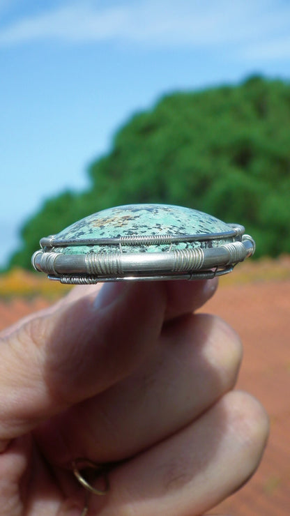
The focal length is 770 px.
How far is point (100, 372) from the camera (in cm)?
17.1
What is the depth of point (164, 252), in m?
0.141
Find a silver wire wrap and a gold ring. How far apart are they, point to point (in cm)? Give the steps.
Silver wire wrap: pixel (143, 262), depth ≈ 14.0 cm
Gold ring: pixel (97, 472), depth ≈ 21.5 cm
Offset in the image plane ≈ 6.0 cm
Depth offset = 21.5 - 14.0 = 7.5 cm
Total distance = √(offset in the image plane² + depth offset²) = √(6.0² + 7.5²) = 9.6 cm
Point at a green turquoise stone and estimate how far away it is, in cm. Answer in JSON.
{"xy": [142, 228], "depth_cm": 14.6}
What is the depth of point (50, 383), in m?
0.171
